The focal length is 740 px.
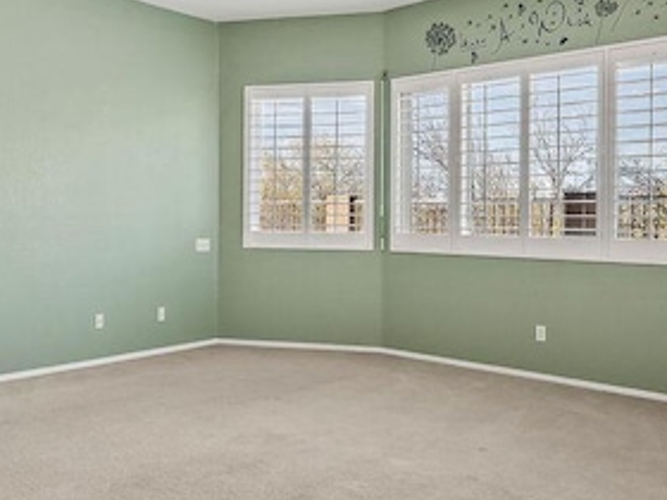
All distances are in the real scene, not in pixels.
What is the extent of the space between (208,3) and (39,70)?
1599mm

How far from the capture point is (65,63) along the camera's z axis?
561cm

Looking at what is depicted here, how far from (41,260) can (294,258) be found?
225 cm

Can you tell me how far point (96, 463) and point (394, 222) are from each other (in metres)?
3.63

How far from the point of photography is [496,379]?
18.5 ft

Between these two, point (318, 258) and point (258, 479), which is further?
point (318, 258)

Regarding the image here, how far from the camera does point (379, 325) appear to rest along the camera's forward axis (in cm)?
667

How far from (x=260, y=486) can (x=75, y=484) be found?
84 cm

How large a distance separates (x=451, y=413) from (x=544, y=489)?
4.24 ft

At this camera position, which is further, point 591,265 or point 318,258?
point 318,258

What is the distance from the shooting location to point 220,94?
6868mm

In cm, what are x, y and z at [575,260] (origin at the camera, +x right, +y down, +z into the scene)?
(175, 7, 556)

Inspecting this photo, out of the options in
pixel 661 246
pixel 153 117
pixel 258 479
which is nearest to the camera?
pixel 258 479

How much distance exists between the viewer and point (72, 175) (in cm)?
570

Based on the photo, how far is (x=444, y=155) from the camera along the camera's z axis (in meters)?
6.26

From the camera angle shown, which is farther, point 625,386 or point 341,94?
point 341,94

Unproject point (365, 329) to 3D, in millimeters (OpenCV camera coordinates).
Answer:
(270, 713, 6692)

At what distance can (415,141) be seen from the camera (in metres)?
6.41

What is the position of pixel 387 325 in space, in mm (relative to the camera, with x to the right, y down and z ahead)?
(458, 663, 6638)

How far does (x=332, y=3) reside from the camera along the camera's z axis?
20.7 ft

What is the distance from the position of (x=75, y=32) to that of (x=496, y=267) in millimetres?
3826

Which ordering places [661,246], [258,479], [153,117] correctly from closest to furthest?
[258,479]
[661,246]
[153,117]

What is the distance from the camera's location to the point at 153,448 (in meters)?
3.80
